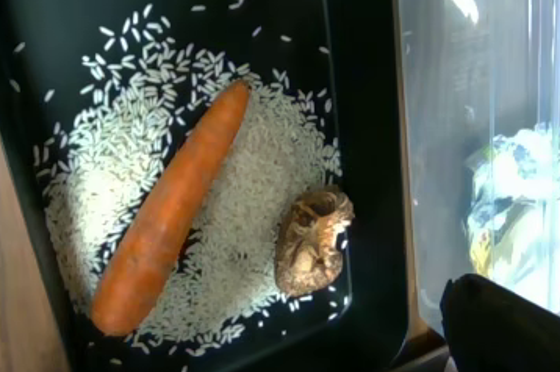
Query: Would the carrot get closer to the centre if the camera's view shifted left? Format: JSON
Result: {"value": "yes"}
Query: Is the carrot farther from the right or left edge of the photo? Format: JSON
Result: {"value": "right"}
